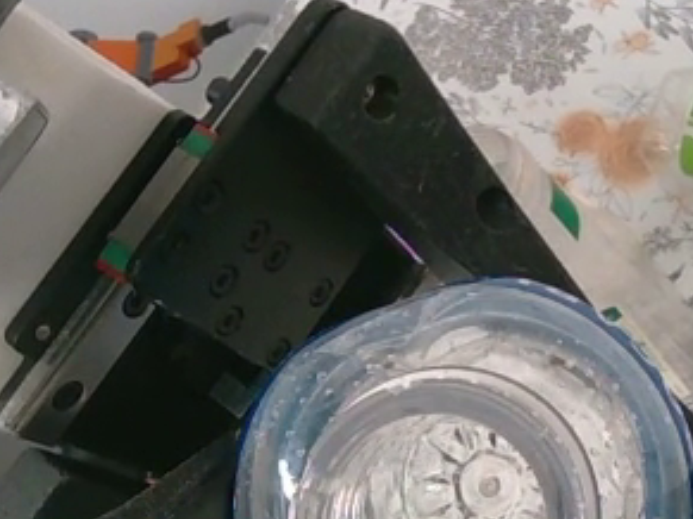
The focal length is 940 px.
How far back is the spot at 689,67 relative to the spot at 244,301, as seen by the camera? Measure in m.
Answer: 0.362 m
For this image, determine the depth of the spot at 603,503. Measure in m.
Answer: 0.112 m
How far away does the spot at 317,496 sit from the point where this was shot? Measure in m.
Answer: 0.120 m
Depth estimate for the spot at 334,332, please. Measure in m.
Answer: 0.127 m
